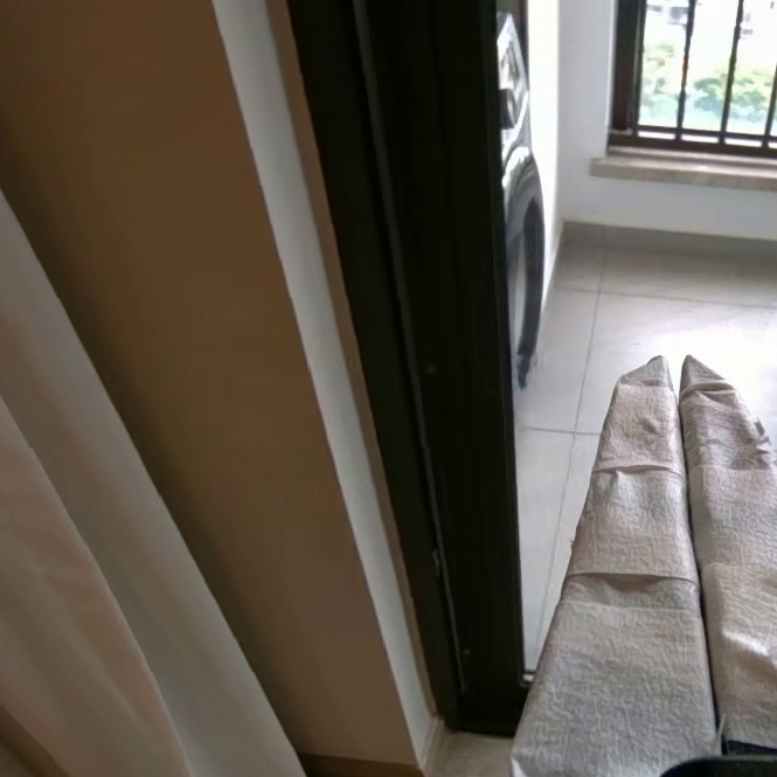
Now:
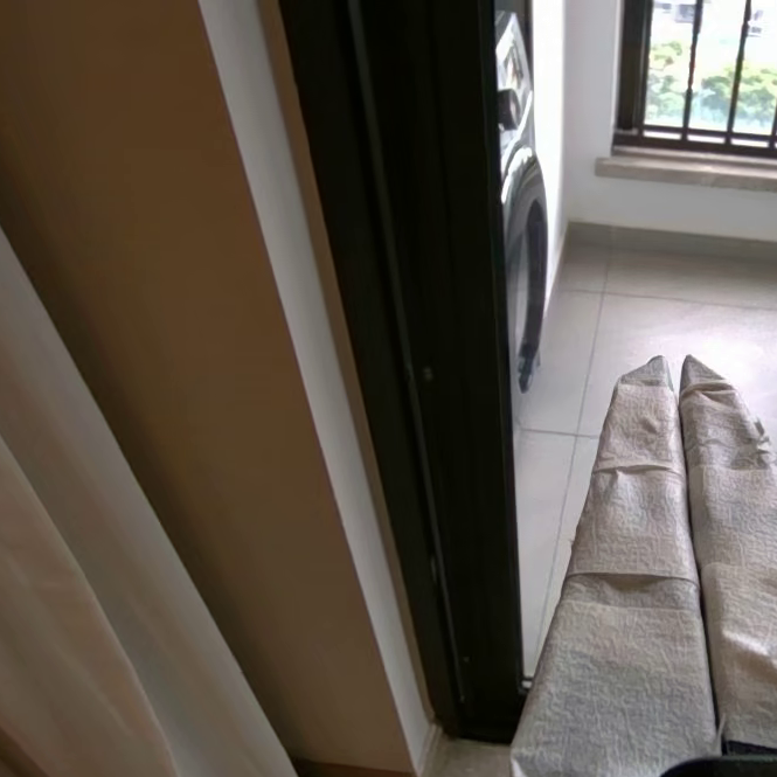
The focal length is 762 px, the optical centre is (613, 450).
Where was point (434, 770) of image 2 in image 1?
[436, 762]
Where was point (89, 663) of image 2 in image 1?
[101, 652]
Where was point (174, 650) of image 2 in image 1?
[183, 641]
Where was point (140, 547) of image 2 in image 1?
[151, 538]
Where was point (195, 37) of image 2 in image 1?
[209, 37]
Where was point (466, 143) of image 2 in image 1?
[469, 136]
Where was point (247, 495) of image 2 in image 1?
[254, 488]
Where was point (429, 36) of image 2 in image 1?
[432, 36]
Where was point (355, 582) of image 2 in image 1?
[361, 573]
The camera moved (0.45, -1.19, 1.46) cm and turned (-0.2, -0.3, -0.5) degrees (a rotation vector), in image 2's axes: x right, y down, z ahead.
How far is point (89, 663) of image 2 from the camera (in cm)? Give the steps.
In image 1: (101, 652)
Lens distortion: small
Without the rotation = (101, 652) rotated by (0.2, 0.3, 0.5) degrees = (106, 644)
Disparity in y = 644 - 663 = -19 px
Pixels from centre = 644 - 450 = 194 px
Depth = (focal length · move down - pixels from centre · move ahead) / disparity = (762 · (-1.19) - 194 · 1.46) / (-19) = (-906.78 - 283.24) / (-19) = -1190.02 / (-19) = 62.6 cm
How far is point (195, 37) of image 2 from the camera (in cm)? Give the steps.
In image 1: (209, 37)
Lens distortion: too large to triangulate
Depth ≈ 41.0 cm
